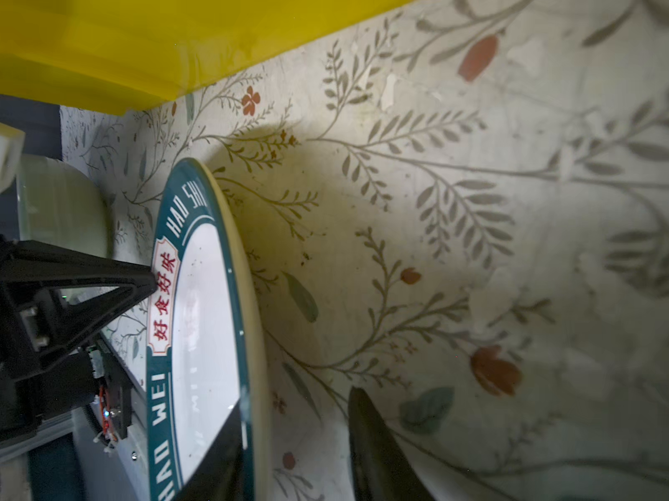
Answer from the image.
Q1. Please tell me the depth of the point at (180, 348) as seen from the camera. No need to be exact.
A1. 18cm or so.

Q2. Depth of the point at (422, 458) from the viewer? No need to be exact.
A2. About 10cm from the camera.

Q3. Which is the more faraway one, the point at (529, 306) or the point at (219, 367)?
A3. The point at (219, 367) is the more distant one.

Q4. Work out whether the point at (332, 68) or the point at (152, 206) is the more distant one.
A4. The point at (152, 206) is deeper.

Q5. Where along the depth axis is the point at (584, 374), counting from the camera? No need to be exact.
A5. About 7cm.

Q6. Now find how far the point at (152, 206) is from the point at (332, 68). No need to be exact.
A6. Best guess: 19cm.

Q7. Kindly provide the distance between the point at (584, 374) and the point at (219, 367). No need to be exact.
A7. About 15cm apart.

